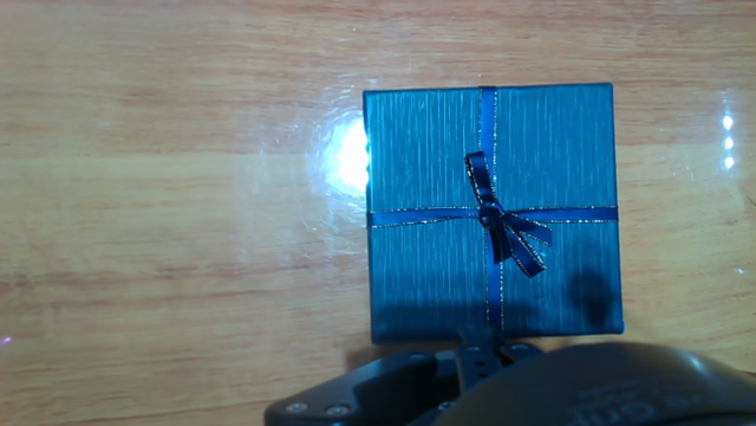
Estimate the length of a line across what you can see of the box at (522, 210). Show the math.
Real size ≈ 14.8 cm
Endpoints: (368, 217), (616, 207)
Apparent size = √((616 - 368)² + (217 - 207)²) = 248 px
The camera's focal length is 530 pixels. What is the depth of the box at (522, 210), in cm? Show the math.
Distance from the camera = focal length · real size / apparent size = 530 · 14.8 / 248 = 31.6 cm
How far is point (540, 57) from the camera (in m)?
0.400
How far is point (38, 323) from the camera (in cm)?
38.2
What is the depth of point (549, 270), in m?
0.316
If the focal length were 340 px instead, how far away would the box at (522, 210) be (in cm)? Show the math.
Distance from the camera = focal length · real size / apparent size = 340 · 14.8 / 248 = 20.3 cm
